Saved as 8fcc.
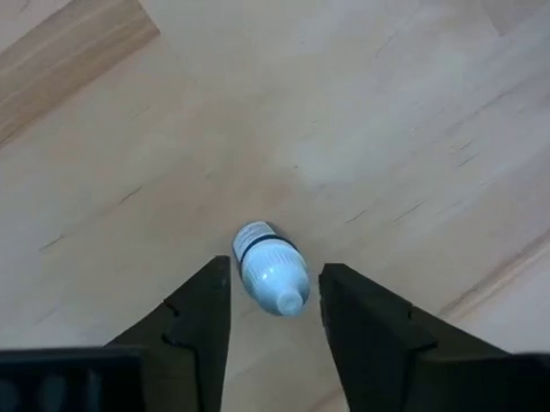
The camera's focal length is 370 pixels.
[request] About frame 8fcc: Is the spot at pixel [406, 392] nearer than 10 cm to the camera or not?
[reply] Yes
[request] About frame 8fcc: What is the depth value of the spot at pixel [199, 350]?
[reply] ~6.0 cm
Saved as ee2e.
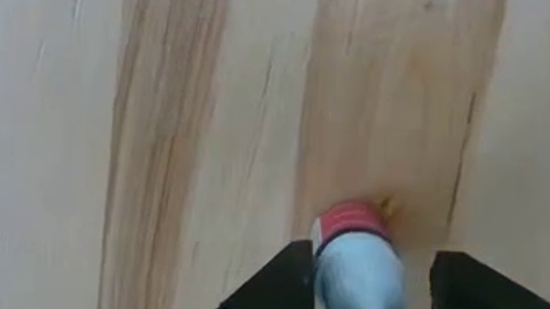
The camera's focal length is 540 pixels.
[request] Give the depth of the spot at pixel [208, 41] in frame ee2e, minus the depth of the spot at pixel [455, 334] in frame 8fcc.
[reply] 5.9 cm
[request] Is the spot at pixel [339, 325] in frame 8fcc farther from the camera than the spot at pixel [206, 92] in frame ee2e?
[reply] No
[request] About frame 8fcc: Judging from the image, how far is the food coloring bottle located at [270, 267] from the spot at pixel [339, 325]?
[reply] ~2.3 cm
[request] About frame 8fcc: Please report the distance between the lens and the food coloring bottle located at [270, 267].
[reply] ~10.0 cm
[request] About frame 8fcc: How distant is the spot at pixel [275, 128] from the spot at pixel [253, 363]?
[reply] ~8.6 cm
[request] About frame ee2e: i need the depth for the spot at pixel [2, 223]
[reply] ~13.7 cm
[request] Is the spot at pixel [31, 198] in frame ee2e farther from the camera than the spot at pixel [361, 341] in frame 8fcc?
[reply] Yes
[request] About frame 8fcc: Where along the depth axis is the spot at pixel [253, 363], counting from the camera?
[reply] ~13.8 cm
